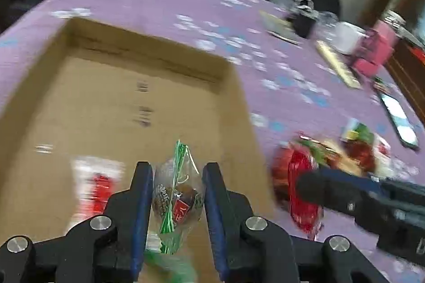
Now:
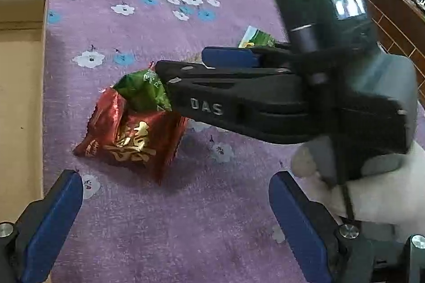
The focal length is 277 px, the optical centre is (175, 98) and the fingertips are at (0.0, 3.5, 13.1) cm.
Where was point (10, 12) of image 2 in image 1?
[194, 61]
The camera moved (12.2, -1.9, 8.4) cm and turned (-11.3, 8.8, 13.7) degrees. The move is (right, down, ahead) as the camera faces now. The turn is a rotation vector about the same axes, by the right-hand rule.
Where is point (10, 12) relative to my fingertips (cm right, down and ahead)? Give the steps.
Match in image 1: (194, 61)
Lens distortion: too large to triangulate
Depth ≈ 22.7 cm
Right of the camera ≈ -16.3 cm
Down from the camera ≈ -8.4 cm
Offset = (right, down, depth) − fingertips = (-16.3, -8.4, 22.7) − (0.0, 3.5, 13.1) = (-16.3, -11.9, 9.6) cm
Between the fingers? no
